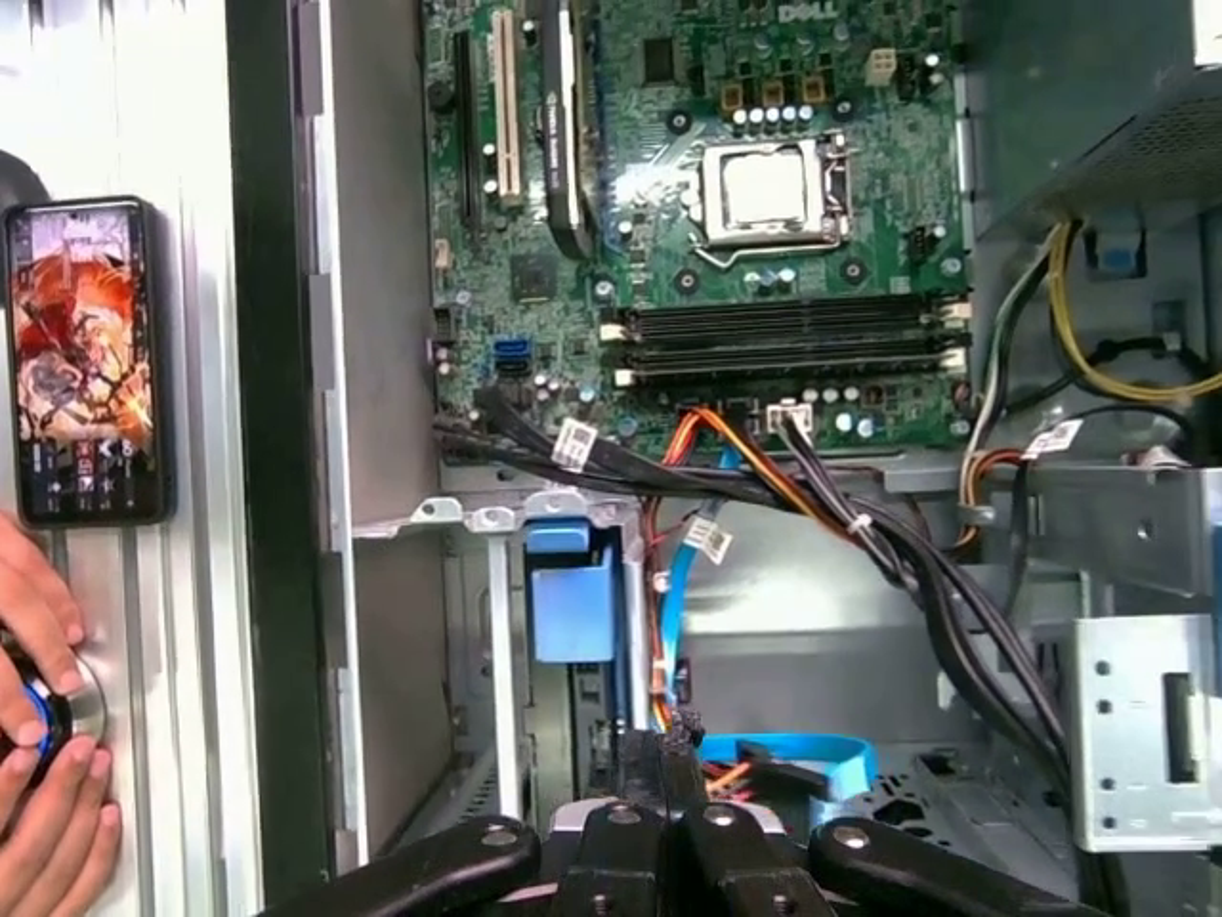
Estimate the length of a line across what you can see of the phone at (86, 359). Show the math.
Actual size ≈ 16.5 cm
Edge pixels: (77, 201), (97, 524)
Size in the image = √((97 − 77)² + (524 − 201)²) = 324 px
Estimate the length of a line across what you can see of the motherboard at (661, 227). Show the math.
Actual size ≈ 24.6 cm
Edge pixels: (432, 227), (965, 227)
Size in the image = 965 − 432 = 533 px
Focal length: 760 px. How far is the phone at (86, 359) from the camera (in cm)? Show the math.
Depth = focal length × actual size ÷ size in the image = 760 × 16.5 ÷ 324 = 38.7 cm
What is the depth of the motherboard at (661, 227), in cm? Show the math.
Depth = focal length × actual size ÷ size in the image = 760 × 24.6 ÷ 533 = 35.1 cm
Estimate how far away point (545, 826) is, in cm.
21.5
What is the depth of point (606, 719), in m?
0.22
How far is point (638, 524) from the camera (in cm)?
28.4
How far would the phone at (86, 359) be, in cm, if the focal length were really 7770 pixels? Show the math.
Depth = focal length × actual size ÷ size in the image = 7770 × 16.5 ÷ 324 = 395.7 cm
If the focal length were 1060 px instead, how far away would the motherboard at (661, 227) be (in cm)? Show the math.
Depth = focal length × actual size ÷ size in the image = 1060 × 24.6 ÷ 533 = 48.9 cm
